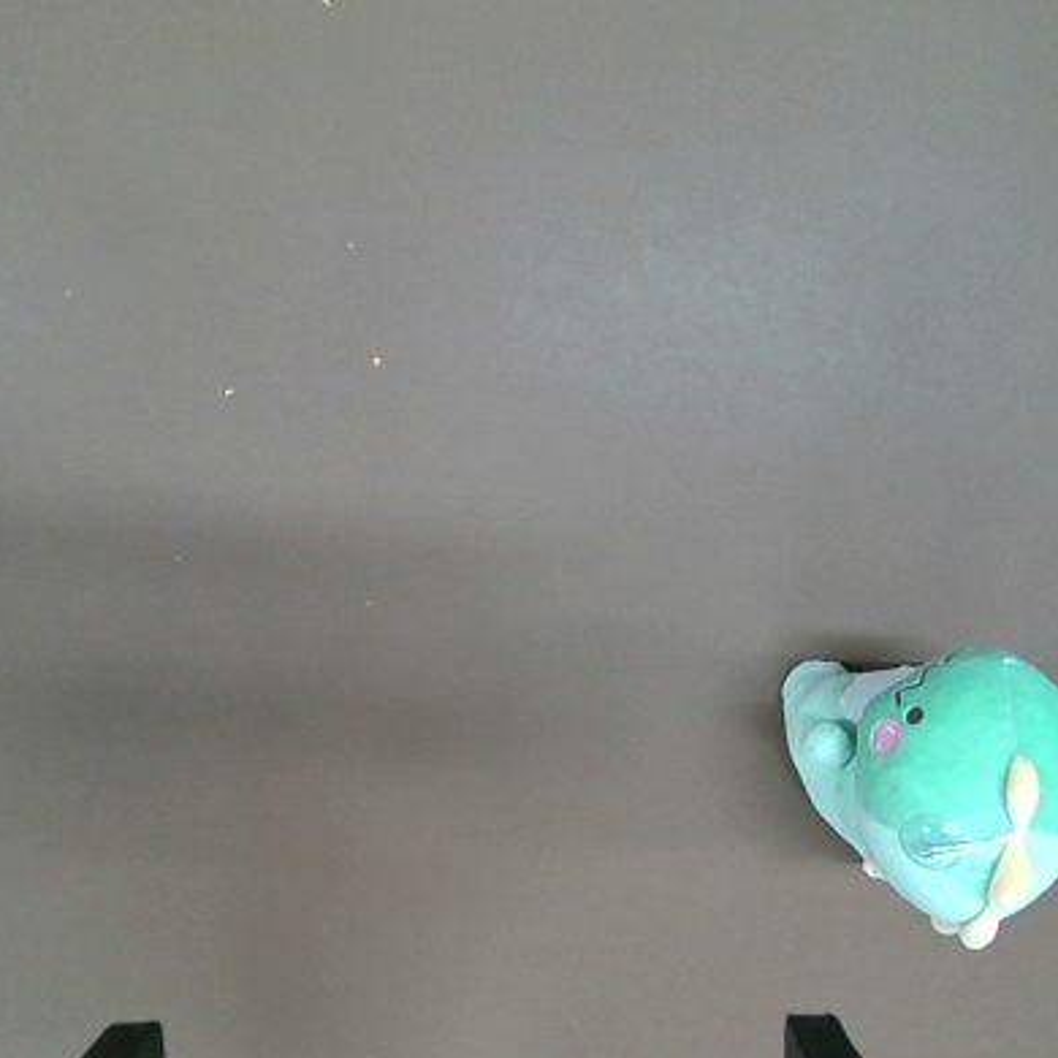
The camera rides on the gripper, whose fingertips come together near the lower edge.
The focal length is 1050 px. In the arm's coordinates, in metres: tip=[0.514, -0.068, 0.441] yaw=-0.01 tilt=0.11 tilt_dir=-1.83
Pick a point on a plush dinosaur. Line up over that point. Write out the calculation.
Plush dinosaur: at (948, 766)
Where the gripper would land: (540, 588)
Gap right in the image ≈ 0.176 m
Gap up in the image ≈ -0.051 m
Image right, in the arm's axes = (cos(yaw), sin(yaw)) = (cos(-0.01), sin(-0.01)) = (1.000, -0.010)
Image up, in the arm's axes = (-sin(yaw), cos(yaw)) = (0.010, 1.000)
Move = gap right * image right + gap up * image up = 0.176 * (1.000, -0.010) + (-0.051) * (0.010, 1.000) = (0.175, -0.053) m
New position = tip + move = (0.514, -0.068) + (0.175, -0.053) = (0.689, -0.121) m
Distance to move = sqrt(0.175^2 + (-0.053)^2) = 0.183 m
Lined up before moving (within 0.02 m)? 0.183 >= 0.02, so no
